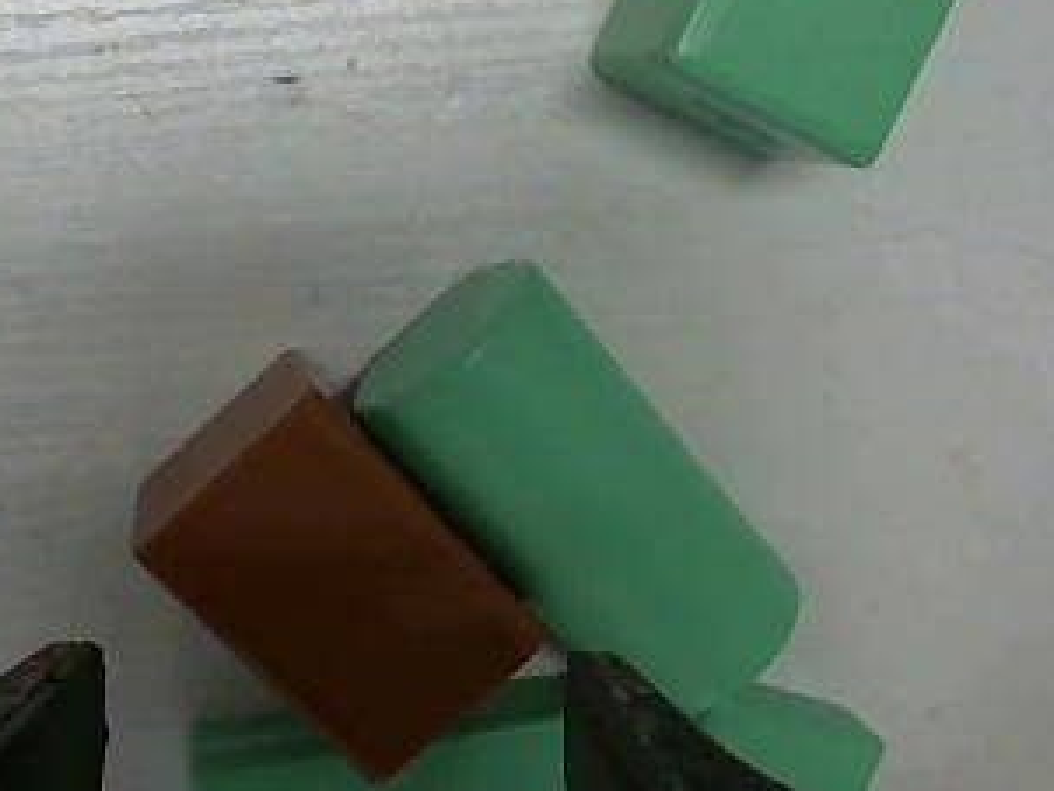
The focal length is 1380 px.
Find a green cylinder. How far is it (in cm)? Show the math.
Position in the image: (498, 397)
Edge pixels: (425, 314), (735, 689)
Apparent span = sqrt((735 - 425)^2 + (689 - 314)^2) = 487 px
Actual span ≈ 6.3 cm
Distance from the camera = focal length * actual span / apparent span = 1380 * 6.3 / 487 = 17.9 cm
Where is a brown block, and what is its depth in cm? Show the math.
Position in the image: (281, 526)
Edge pixels: (243, 653), (419, 493)
Apparent span = sqrt((419 - 243)^2 + (653 - 493)^2) = 238 px
Actual span ≈ 2.9 cm
Distance from the camera = focal length * actual span / apparent span = 1380 * 2.9 / 238 = 16.8 cm
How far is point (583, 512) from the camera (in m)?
0.170
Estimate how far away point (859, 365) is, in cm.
19.9
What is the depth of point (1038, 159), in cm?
19.4
